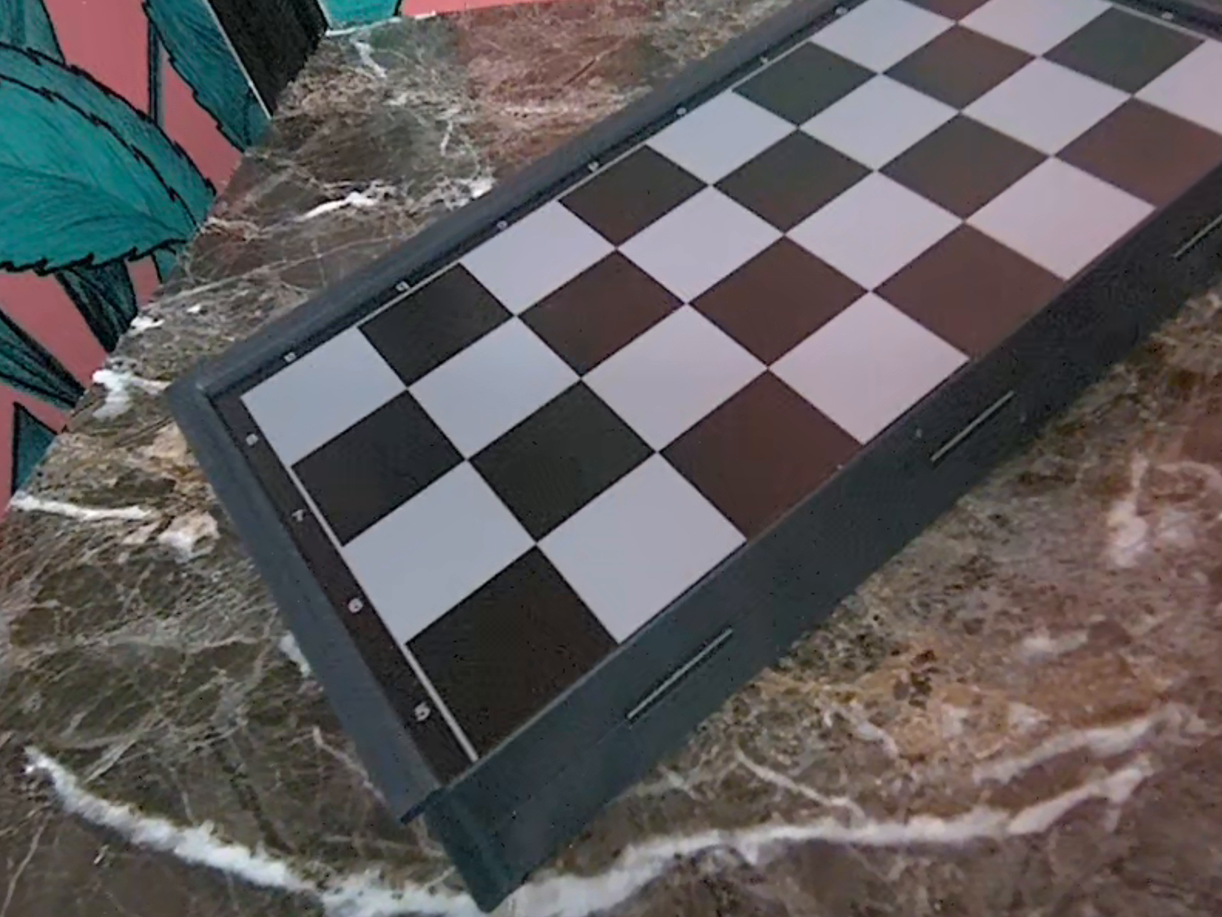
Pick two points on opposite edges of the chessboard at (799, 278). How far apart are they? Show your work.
Real size ≈ 24.1 cm
Endpoints: (301, 598), (1216, 12)
Apparent size = √((1216 - 301)² + (598 - 12)²) = 1087 px
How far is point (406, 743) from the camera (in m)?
0.163
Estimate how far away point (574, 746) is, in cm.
17.5
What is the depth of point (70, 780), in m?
0.217
